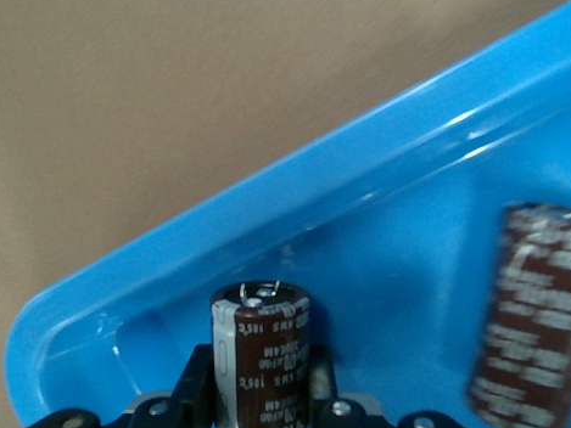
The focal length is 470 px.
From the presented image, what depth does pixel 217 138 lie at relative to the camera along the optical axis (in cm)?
16.0

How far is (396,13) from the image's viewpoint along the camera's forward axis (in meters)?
0.141

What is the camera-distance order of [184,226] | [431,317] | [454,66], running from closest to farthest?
[454,66] → [184,226] → [431,317]

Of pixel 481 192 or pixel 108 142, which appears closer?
pixel 481 192

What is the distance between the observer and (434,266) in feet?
0.491

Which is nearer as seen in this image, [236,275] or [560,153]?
[560,153]

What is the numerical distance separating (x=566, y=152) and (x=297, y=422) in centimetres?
11.2

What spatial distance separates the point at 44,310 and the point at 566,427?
0.508 feet

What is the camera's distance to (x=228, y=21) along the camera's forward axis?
152 millimetres

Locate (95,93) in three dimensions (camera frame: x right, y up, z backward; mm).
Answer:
(-67, 43, -166)

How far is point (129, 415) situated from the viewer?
12.5 centimetres

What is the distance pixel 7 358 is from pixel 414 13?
17.0 cm

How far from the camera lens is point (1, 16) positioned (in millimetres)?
168

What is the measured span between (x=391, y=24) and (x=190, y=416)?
126mm

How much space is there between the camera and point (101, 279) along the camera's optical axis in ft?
0.465

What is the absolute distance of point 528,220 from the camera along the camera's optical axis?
0.388ft

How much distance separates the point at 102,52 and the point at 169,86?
0.027 meters

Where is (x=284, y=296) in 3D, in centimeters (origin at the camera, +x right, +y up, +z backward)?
(0.0, -2.4, -14.0)

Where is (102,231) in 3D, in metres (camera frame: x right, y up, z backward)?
(-0.068, -0.007, -0.176)

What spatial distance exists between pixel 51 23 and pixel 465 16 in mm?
138

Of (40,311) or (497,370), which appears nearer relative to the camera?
(497,370)

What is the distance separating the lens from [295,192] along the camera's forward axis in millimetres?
124

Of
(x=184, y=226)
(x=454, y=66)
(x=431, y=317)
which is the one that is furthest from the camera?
(x=431, y=317)
